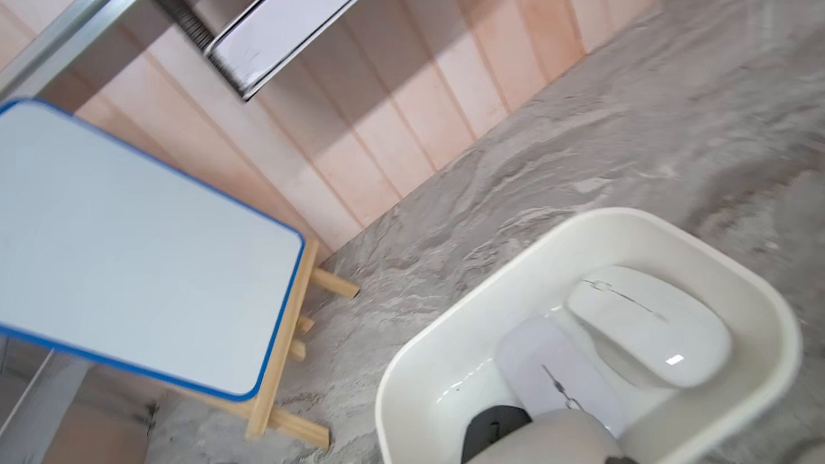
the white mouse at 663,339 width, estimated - 0.067 m
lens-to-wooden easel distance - 0.332 m
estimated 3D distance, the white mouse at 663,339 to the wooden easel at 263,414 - 0.315 m
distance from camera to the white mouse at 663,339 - 0.241 m
